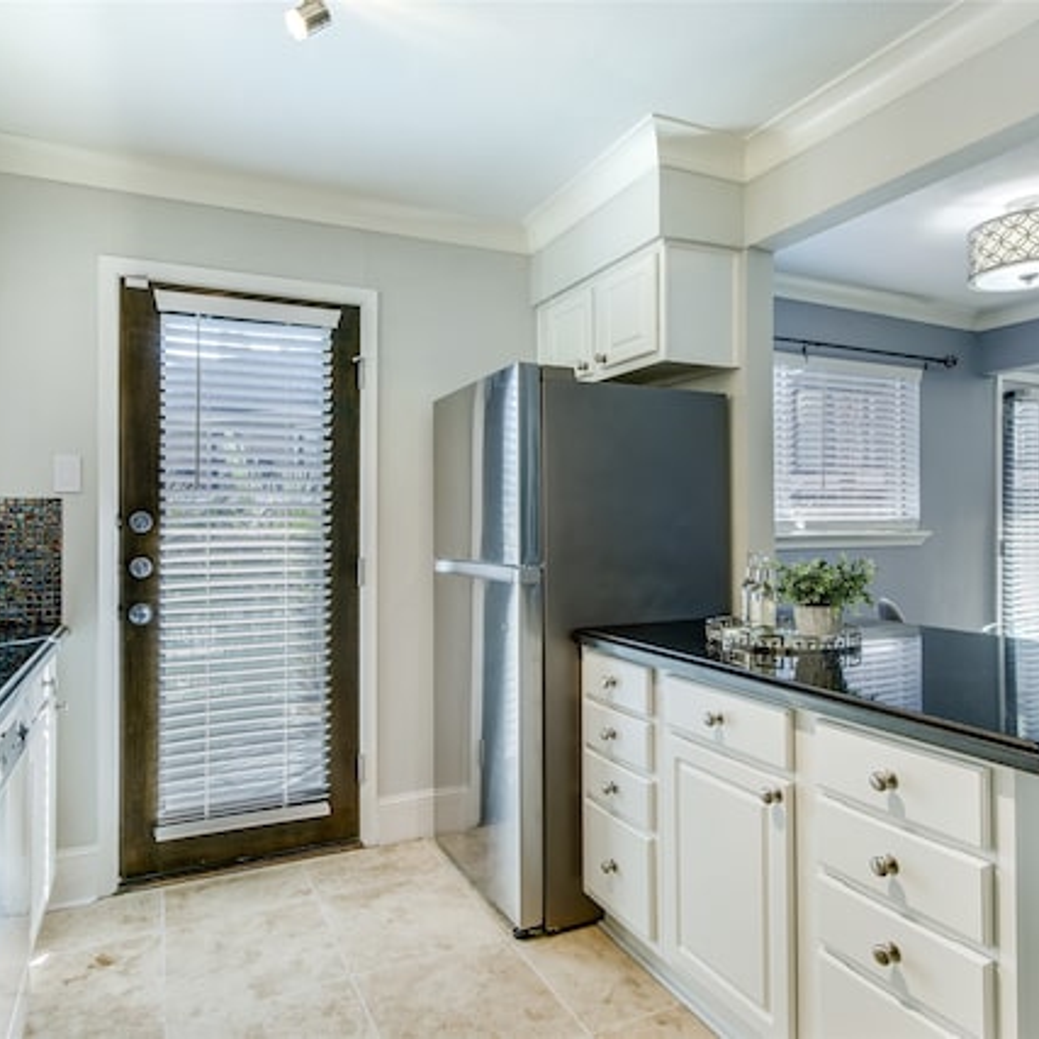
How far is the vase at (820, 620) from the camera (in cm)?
191.1
